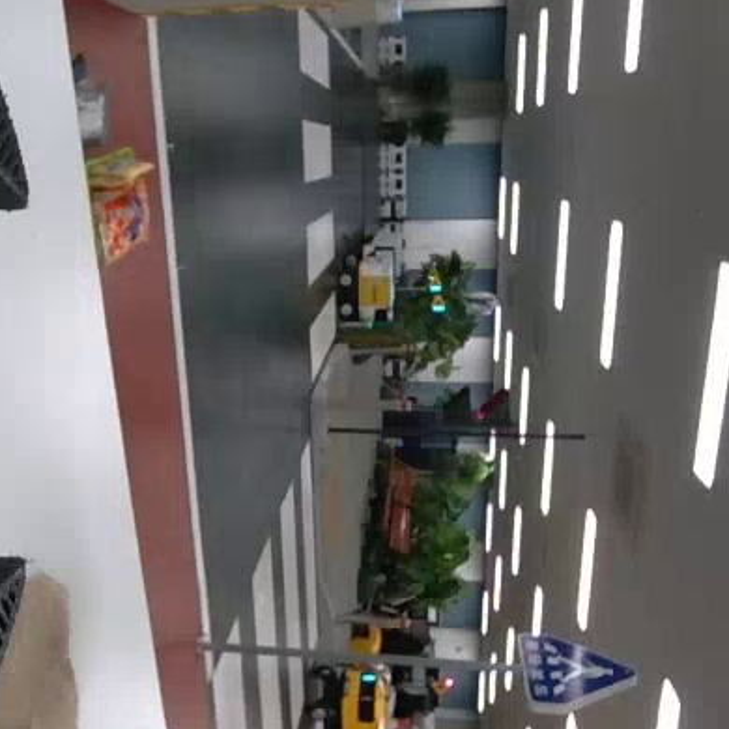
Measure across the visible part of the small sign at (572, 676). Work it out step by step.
True span ≈ 47.1 cm
Edges: (525, 673), (636, 682)
Apparent span = √((636 - 525)² + (682 - 673)²) = 111 px
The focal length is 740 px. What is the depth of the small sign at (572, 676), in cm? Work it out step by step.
Distance from the camera = focal length × true span / apparent span = 740 × 47.1 / 111 = 314.0 cm
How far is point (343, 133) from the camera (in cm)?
926.5
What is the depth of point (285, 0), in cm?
253.9
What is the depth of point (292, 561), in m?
6.031
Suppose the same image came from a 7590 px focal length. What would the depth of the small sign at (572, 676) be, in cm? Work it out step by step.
Distance from the camera = focal length × true span / apparent span = 7590 × 47.1 / 111 = 3220.6 cm
